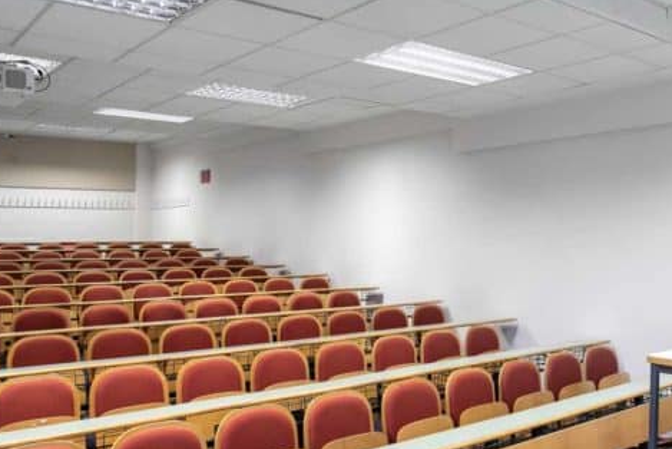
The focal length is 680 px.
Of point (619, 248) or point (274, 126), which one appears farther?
point (274, 126)

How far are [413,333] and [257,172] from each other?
20.0ft

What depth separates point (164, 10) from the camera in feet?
15.6

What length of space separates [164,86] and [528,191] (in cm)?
413

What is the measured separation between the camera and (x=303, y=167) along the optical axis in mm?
10911

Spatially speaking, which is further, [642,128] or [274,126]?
[274,126]

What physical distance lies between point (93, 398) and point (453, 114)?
5.12m

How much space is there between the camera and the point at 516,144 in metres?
7.48

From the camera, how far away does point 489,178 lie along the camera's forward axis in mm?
7966

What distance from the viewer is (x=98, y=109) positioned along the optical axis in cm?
937

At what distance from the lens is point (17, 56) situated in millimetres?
6267

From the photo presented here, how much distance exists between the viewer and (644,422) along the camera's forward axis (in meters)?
4.29

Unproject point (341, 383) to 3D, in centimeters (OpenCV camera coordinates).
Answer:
(4, 97, 422)

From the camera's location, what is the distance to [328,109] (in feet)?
27.2

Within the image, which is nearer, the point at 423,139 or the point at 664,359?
the point at 664,359

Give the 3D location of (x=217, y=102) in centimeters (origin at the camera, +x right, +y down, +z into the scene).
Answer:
(-143, -149, 839)

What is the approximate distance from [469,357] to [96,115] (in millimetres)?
7023

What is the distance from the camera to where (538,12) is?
4.25 meters

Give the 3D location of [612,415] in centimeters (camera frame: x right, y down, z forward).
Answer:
(169, 116, 412)

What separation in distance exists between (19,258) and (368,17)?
313 inches

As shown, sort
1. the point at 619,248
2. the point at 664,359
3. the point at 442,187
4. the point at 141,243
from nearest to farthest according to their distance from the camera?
1. the point at 664,359
2. the point at 619,248
3. the point at 442,187
4. the point at 141,243

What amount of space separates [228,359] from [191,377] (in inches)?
10.7

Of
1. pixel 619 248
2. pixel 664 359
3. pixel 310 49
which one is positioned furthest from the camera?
pixel 619 248
